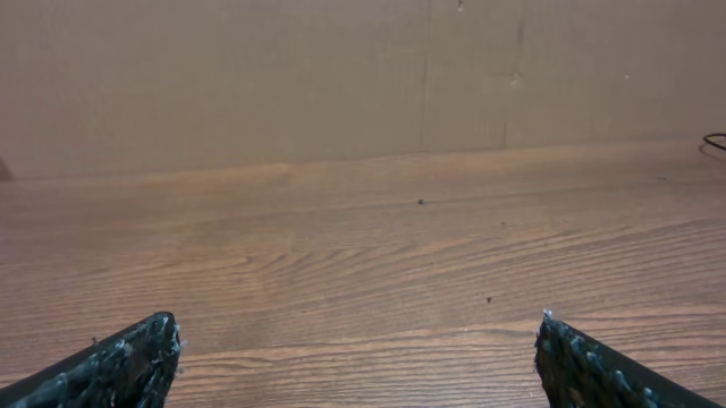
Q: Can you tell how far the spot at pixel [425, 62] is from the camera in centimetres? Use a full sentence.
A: Measured from the camera, the spot at pixel [425, 62] is 56.4 centimetres away.
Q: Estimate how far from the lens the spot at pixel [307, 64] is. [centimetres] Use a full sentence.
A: The depth at the spot at pixel [307, 64] is 55.0 centimetres.
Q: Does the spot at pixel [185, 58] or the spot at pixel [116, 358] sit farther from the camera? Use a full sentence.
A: Of the spot at pixel [185, 58] and the spot at pixel [116, 358], the one with the larger depth is the spot at pixel [185, 58].
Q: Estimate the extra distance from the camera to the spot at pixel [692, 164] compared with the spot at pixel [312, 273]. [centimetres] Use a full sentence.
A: The extra depth of the spot at pixel [692, 164] over the spot at pixel [312, 273] is 18.9 centimetres.
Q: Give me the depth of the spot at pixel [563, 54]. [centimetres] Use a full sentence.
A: The spot at pixel [563, 54] has a depth from the camera of 57.8 centimetres.
